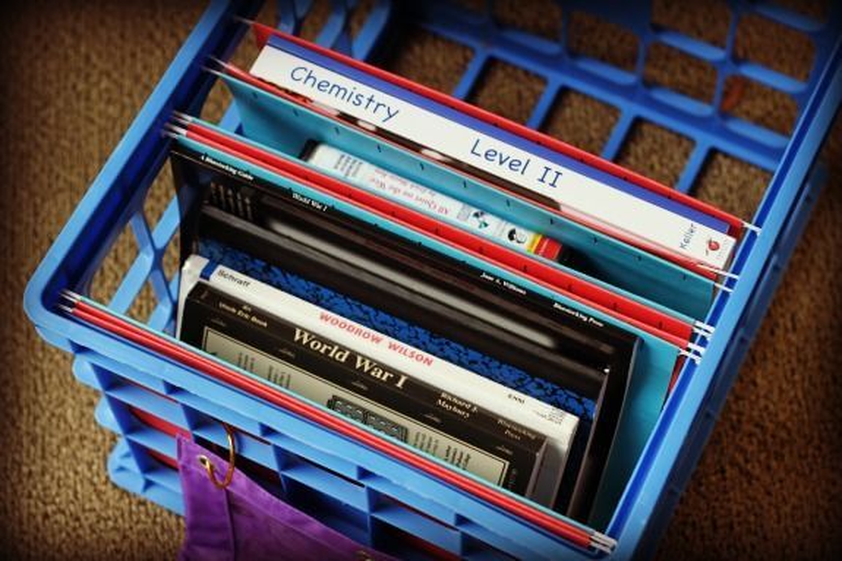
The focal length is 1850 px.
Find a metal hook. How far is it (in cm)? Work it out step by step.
Location: (230, 462)
Endpoints: (215, 487), (232, 429)
Size in the image = sqrt((232 - 215)^2 + (487 - 429)^2) = 60 px
Real size ≈ 3.3 cm
Distance = focal length * real size / size in the image = 1850 * 3.3 / 60 = 101.8 cm
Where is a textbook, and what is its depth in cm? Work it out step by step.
Location: (497, 154)
Endpoints: (259, 57), (729, 251)
Size in the image = sqrt((729 - 259)^2 + (251 - 57)^2) = 508 px
Real size ≈ 27.5 cm
Distance = focal length * real size / size in the image = 1850 * 27.5 / 508 = 100.1 cm
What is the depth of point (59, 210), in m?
1.283
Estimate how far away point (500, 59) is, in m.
1.298
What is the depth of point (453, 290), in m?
0.982
